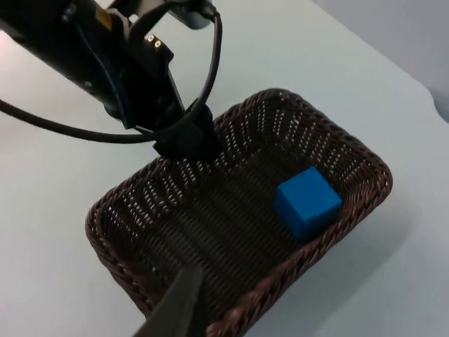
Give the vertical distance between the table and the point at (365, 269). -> 0 millimeters
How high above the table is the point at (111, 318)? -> 0 millimeters
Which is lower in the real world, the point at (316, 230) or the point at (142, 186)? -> The point at (316, 230)
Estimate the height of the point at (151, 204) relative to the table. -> 31 millimeters
